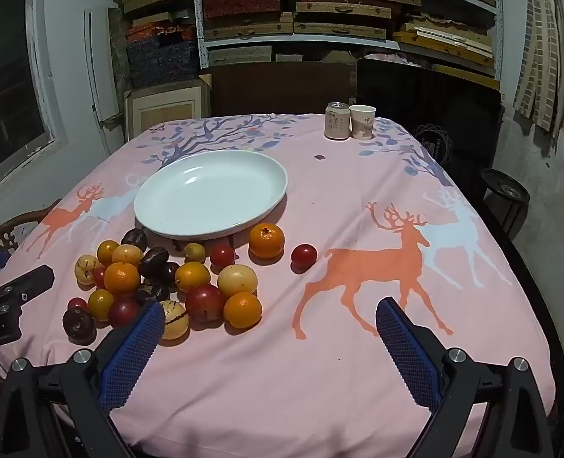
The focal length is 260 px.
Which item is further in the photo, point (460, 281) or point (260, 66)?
point (260, 66)

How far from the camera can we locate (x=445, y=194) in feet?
1.396

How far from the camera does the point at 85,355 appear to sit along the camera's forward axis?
5.9 centimetres

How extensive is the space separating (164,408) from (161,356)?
0.058 metres

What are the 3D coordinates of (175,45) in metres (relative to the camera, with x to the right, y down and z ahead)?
(-0.688, -1.216, 1.318)

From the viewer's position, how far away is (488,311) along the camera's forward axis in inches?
9.15

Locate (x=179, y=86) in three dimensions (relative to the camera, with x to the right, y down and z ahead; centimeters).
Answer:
(-63.8, -90.0, 138.6)

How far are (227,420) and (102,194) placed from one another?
1.634 feet

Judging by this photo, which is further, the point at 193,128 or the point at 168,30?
the point at 168,30

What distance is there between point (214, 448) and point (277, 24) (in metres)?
1.670

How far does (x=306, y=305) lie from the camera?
27.2 cm

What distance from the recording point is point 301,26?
1154 millimetres

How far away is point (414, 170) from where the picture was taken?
49.7 centimetres

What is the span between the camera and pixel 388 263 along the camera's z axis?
31.5 cm

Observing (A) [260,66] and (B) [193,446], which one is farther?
(A) [260,66]

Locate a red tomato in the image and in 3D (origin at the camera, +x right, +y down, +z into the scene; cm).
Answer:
[303,255], at (2.6, 3.1, 30.4)

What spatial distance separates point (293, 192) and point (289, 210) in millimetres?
53

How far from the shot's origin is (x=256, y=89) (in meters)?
1.396
